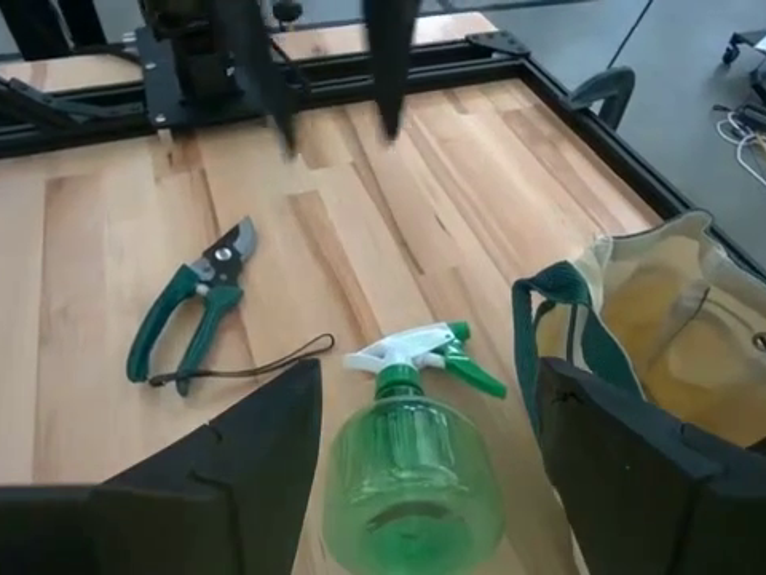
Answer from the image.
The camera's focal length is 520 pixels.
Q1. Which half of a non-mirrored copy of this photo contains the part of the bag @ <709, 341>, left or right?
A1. right

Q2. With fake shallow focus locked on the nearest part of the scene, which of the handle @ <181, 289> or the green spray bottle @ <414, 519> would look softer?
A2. the handle

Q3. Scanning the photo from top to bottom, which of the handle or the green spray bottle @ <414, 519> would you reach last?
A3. the green spray bottle

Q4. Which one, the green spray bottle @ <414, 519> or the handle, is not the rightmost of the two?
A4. the handle

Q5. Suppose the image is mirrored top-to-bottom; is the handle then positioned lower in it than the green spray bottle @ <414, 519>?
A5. yes

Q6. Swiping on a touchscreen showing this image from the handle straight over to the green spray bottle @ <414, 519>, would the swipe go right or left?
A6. right

